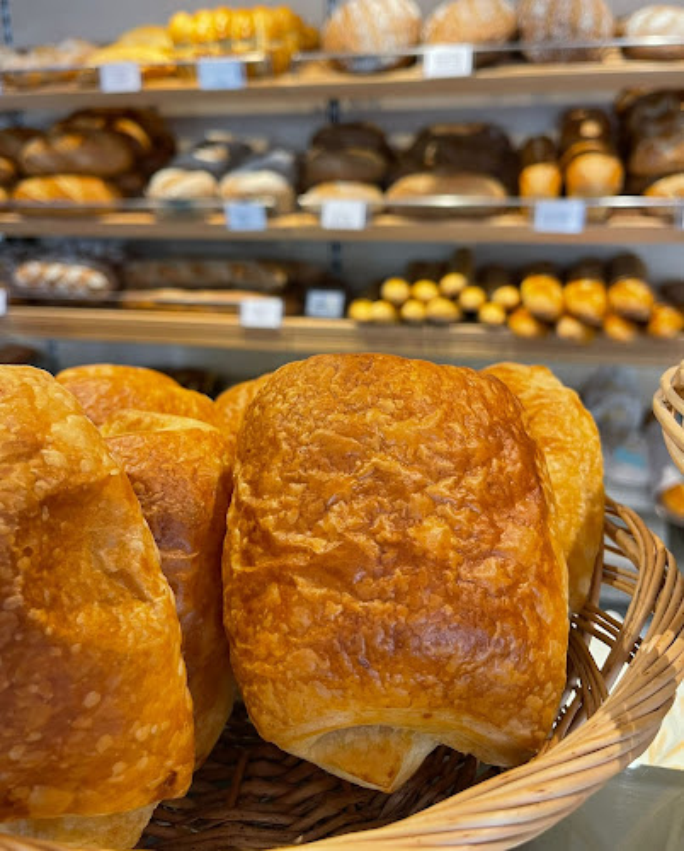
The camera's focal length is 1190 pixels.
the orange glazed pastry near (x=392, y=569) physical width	9.8 centimeters
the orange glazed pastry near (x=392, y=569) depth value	34.4 centimeters
